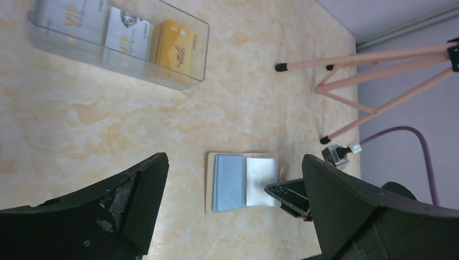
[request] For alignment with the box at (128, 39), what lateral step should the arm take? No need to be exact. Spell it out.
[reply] left fifteen centimetres
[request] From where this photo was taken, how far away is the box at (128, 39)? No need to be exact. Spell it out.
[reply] thirty-three centimetres
